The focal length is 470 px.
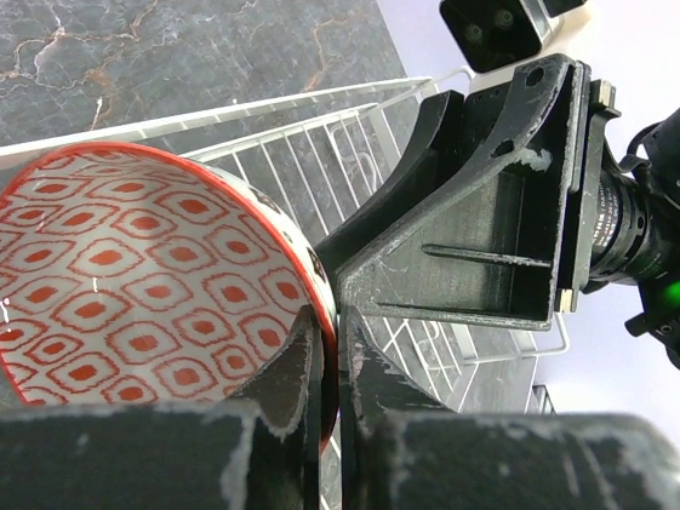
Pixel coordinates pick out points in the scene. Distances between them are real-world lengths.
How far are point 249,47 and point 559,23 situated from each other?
0.844 ft

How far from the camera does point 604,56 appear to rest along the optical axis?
57.9 centimetres

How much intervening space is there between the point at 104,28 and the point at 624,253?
307 mm

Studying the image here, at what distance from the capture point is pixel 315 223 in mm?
395

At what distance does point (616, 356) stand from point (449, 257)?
682 mm

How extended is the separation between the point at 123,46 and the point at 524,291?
0.266 meters

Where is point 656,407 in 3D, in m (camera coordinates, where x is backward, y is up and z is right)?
(-0.711, -0.232, 0.480)

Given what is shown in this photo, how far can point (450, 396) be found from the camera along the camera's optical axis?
0.507 metres

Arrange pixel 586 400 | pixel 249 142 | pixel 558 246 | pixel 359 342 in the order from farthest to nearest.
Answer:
pixel 586 400 > pixel 249 142 > pixel 558 246 > pixel 359 342

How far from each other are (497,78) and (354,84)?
32.1 centimetres

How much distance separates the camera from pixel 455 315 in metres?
0.162

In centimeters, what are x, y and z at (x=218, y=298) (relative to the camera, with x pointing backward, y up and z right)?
(-16.4, -1.5, -4.2)

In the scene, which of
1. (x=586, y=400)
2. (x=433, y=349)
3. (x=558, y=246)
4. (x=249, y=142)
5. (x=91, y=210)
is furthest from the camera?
(x=586, y=400)

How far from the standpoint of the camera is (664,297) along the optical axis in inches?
9.33

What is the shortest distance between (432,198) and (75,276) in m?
0.123

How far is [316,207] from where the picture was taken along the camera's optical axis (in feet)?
1.322

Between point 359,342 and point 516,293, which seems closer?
point 359,342

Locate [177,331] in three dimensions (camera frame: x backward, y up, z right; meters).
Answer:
(-0.168, -0.027, -0.058)

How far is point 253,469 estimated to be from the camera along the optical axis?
35 mm

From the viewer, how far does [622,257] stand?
0.712ft

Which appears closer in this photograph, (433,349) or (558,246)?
(558,246)

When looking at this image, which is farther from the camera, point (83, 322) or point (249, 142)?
point (249, 142)

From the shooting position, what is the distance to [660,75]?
1.841 feet
